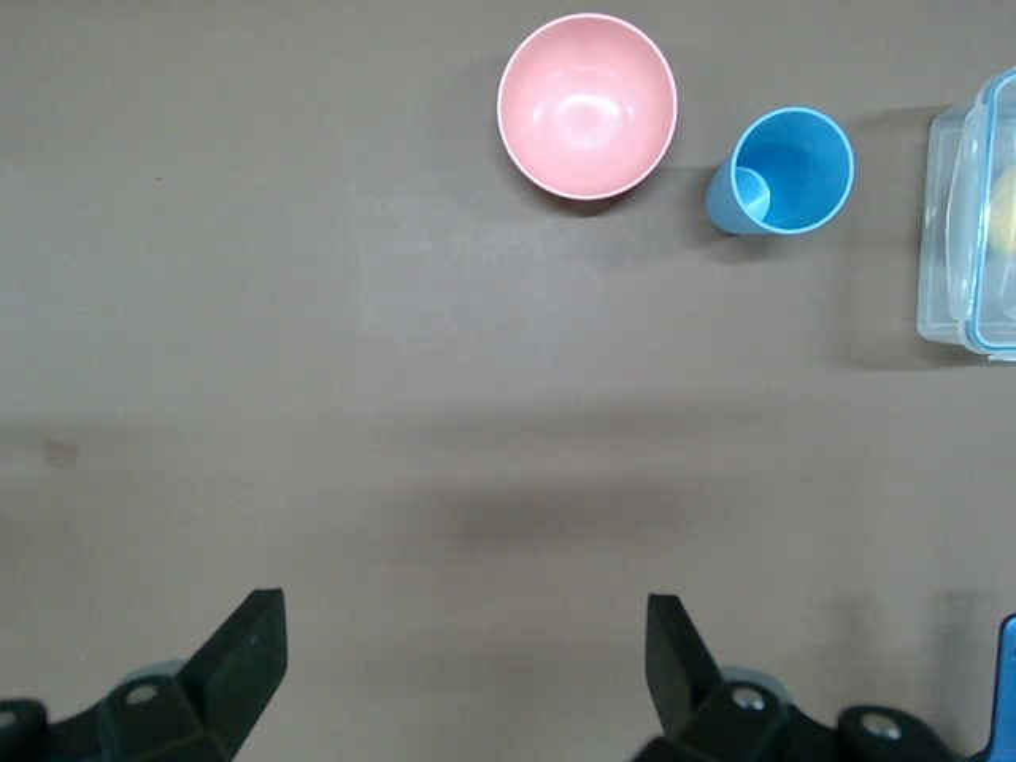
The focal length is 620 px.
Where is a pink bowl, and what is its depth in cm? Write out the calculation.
Location: (588, 96)
Endpoints: (522, 171), (651, 42)
Span in pixels = √((651 − 522)² + (171 − 42)²) = 182 px
Physical span ≈ 13.3 cm
Depth = focal length × physical span ÷ span in pixels = 620 × 13.3 ÷ 182 = 45.3 cm
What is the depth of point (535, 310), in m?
0.529
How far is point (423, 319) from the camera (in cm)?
53.1
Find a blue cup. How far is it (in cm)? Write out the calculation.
Location: (785, 181)
Endpoints: (780, 110), (780, 234)
Span in pixels = 234 − 110 = 124 px
Physical span ≈ 9.2 cm
Depth = focal length × physical span ÷ span in pixels = 620 × 9.2 ÷ 124 = 46.0 cm
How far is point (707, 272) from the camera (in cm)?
52.4
